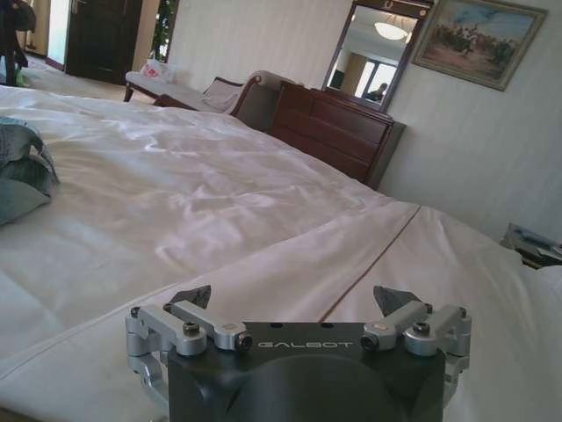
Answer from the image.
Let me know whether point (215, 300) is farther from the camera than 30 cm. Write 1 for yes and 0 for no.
1
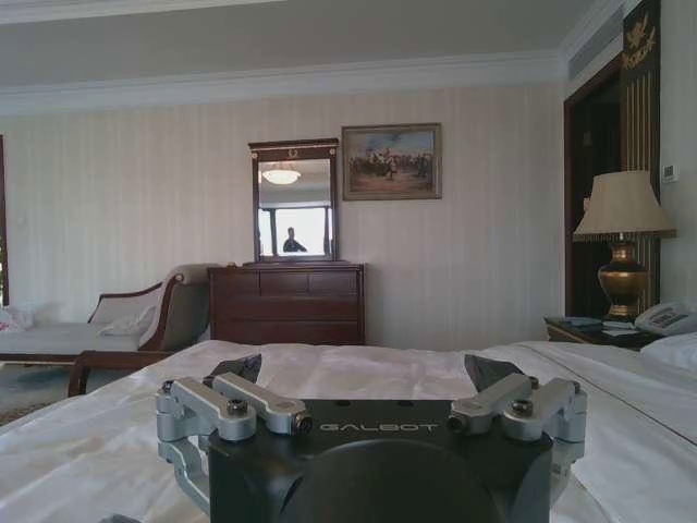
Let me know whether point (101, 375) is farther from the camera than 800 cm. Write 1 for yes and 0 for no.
0
